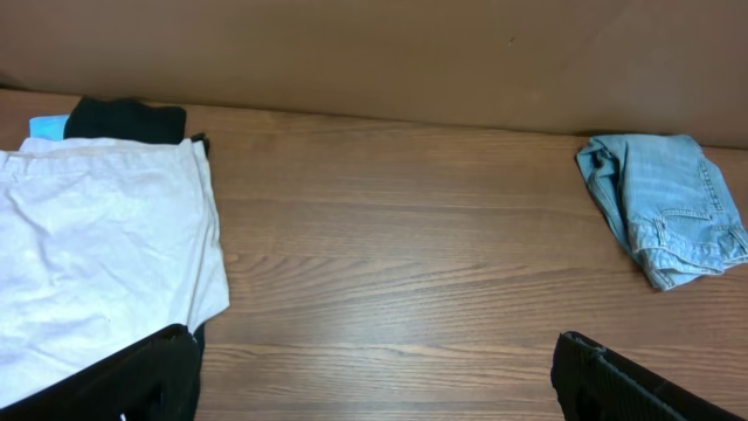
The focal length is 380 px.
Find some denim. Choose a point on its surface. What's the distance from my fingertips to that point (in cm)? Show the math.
Where the fingertips would meet: at (371, 345), depth ≈ 9.5 cm
Denim: at (656, 185), depth ≈ 63.2 cm
Ahead = object depth − fingertip depth = 63.2 − 9.5 = 53.7 cm
Right of the fingertips ≈ 47.3 cm
Down from the fingertips ≈ -7.7 cm
Distance = √(ahead² + right² + down²) = √(53.7² + 47.3² + (-7.7)²) = 72.0 cm
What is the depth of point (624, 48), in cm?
48.9
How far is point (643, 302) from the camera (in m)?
0.608
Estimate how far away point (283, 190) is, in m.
0.596
